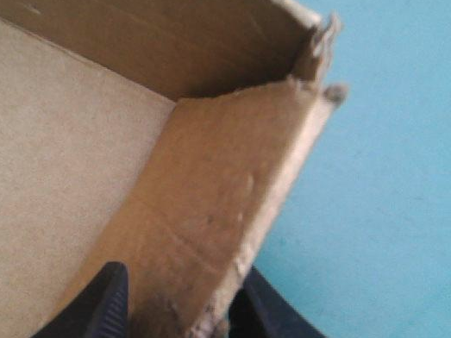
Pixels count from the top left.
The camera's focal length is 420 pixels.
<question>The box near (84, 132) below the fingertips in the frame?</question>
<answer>No.</answer>
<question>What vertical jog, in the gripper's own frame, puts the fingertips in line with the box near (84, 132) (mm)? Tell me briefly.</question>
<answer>A correction of 24 mm up.</answer>
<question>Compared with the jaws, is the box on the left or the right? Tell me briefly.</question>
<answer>Left!</answer>
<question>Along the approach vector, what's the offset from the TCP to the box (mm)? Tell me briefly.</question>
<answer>92 mm from the fingertips.</answer>
